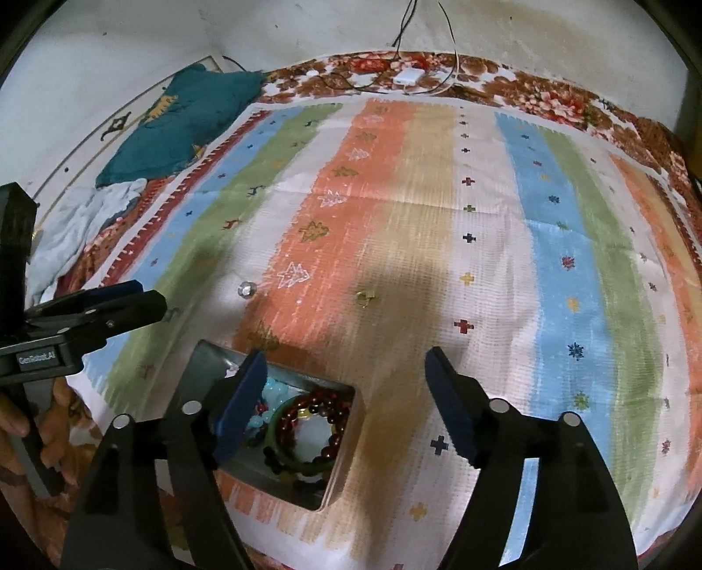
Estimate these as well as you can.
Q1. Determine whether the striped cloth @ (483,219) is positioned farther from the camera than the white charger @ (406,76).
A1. Nope

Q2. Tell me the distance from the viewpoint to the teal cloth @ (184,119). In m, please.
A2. 0.561 m

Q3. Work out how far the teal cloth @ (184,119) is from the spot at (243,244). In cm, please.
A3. 58.3 cm

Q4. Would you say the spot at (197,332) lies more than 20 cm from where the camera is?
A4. Yep

